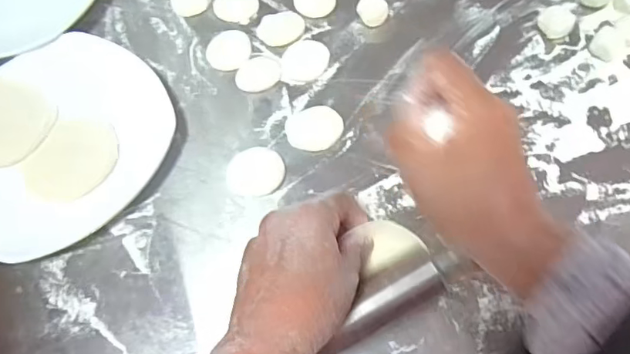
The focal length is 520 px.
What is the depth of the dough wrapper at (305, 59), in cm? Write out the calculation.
Endpoints: (280, 62), (329, 62)
Real size ≈ 4.2 cm
Apparent size = 329 - 280 = 49 px
Depth = focal length * real size / apparent size = 520 * 4.2 / 49 = 44.6 cm
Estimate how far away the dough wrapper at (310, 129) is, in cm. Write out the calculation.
Endpoints: (285, 128), (344, 128)
Real size ≈ 4.7 cm
Apparent size = 344 - 285 = 59 px
Depth = focal length * real size / apparent size = 520 * 4.7 / 59 = 41.4 cm
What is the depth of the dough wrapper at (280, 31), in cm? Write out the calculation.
Endpoints: (256, 29), (305, 29)
Real size ≈ 4.3 cm
Apparent size = 305 - 256 = 49 px
Depth = focal length * real size / apparent size = 520 * 4.3 / 49 = 45.6 cm
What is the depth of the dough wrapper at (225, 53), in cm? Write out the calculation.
Endpoints: (205, 51), (251, 51)
Real size ≈ 4.0 cm
Apparent size = 251 - 205 = 46 px
Depth = focal length * real size / apparent size = 520 * 4.0 / 46 = 45.2 cm
